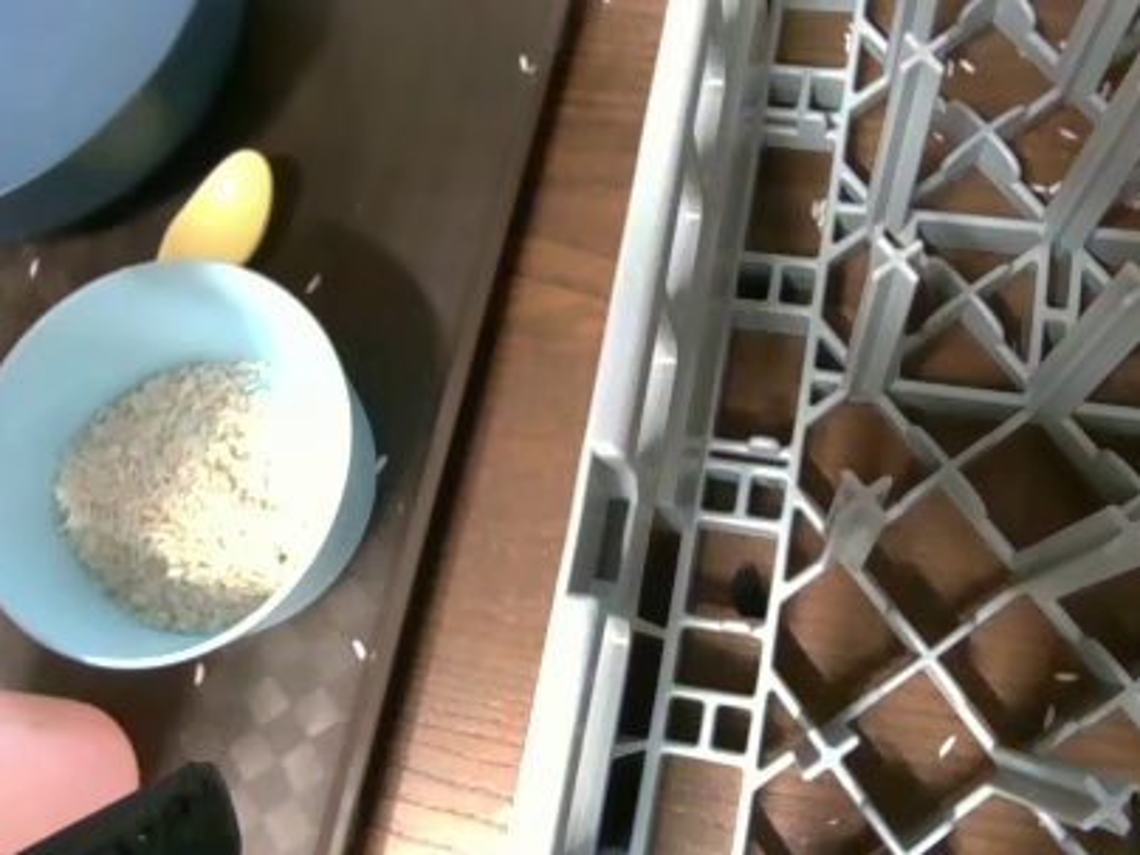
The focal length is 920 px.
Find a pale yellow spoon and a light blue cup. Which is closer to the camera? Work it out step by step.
Pale yellow spoon: pixel (215, 227), depth ~ 31.3 cm
Light blue cup: pixel (165, 314), depth ~ 28.2 cm
Depths: 28.2 < 31.3
Closer to the camera: light blue cup
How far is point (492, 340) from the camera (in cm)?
30.7
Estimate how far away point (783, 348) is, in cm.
28.9
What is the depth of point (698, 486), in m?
0.268
